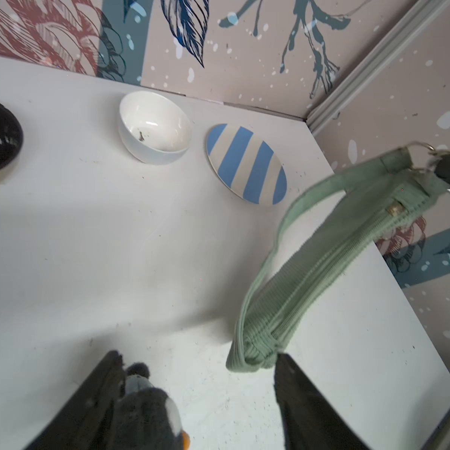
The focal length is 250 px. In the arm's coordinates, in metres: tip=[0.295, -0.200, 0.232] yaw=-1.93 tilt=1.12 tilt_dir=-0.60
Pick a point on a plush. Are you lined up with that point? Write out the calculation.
Plush: pixel (145, 417)
Going straight down, the gripper lands at: (105, 388)
Gap right in the picture ≈ 0.015 m
Gap up in the picture ≈ -0.019 m
Picture right, in the arm's axes = (cos(yaw), sin(yaw)) = (cos(-1.93), sin(-1.93)) = (-0.352, -0.936)
Picture up, in the arm's axes = (-sin(yaw), cos(yaw)) = (0.936, -0.352)
Move = gap right × picture right + gap up × picture up = 0.015 × (-0.352, -0.936) + (-0.019) × (0.936, -0.352) = (-0.023, -0.007) m
Goal = tip + move = (0.295, -0.200) + (-0.023, -0.007) = (0.272, -0.207) m
Distance to move = √((-0.023)² + (-0.007)²) = 0.024 m
Lined up (within 0.02 m)? 0.024 ≥ 0.02, so no
